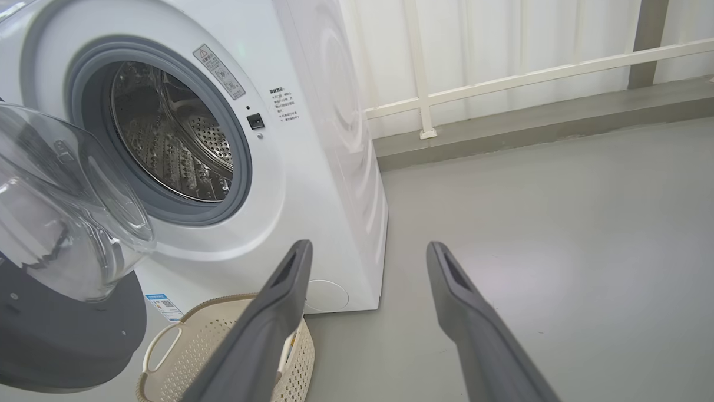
How far does the camera sit from the spot at pixel (459,160)? No need to be exact.
Answer:
The depth is 116 cm.
the spot at pixel (575,148) further than 200 cm from cam
Reply YES or NO.
Answer:
NO.
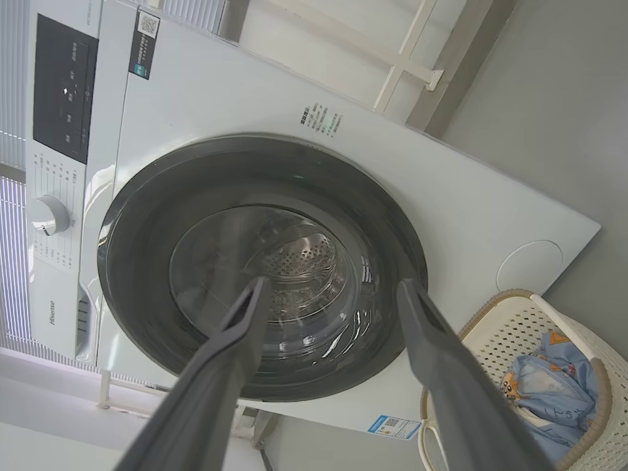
How far does the camera sit from the spot at pixel (99,303)? No need to be exact.
Answer:
The depth is 52 cm.
the spot at pixel (267,441) further than 300 cm from cam
Reply YES or NO.
Answer:
NO.
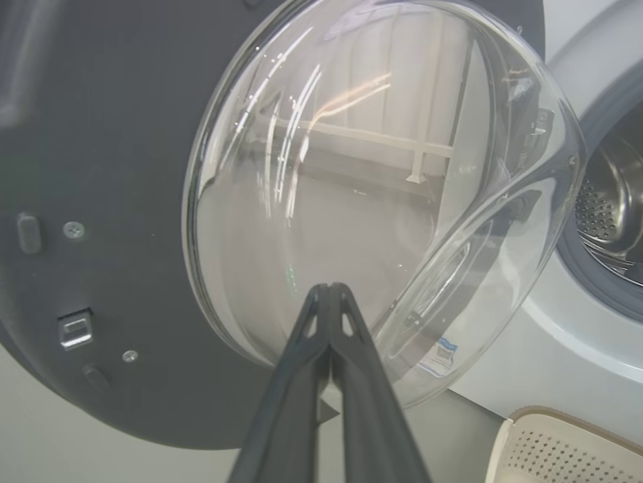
How far does the camera sit from the spot at pixel (592,80)? No need to be exact.
Answer:
The depth is 31 cm.
the spot at pixel (563,327) further than 30 cm from cam
Reply YES or NO.
Answer:
YES.
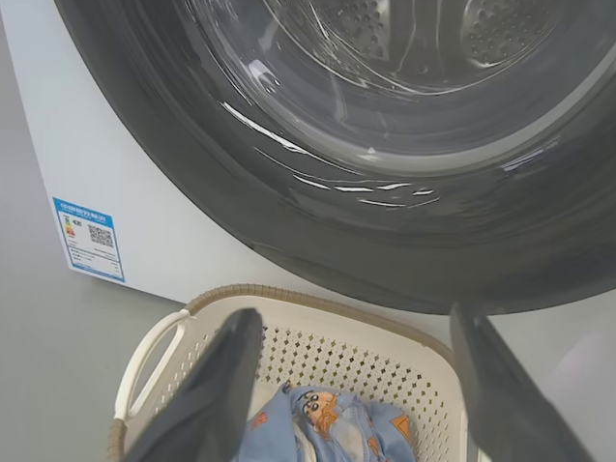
How far does the camera sit from the spot at pixel (390,318)? No need to be exact.
Answer:
The depth is 49 cm.
the spot at pixel (180,283) further than 20 cm from cam
Reply YES or NO.
Answer:
YES.
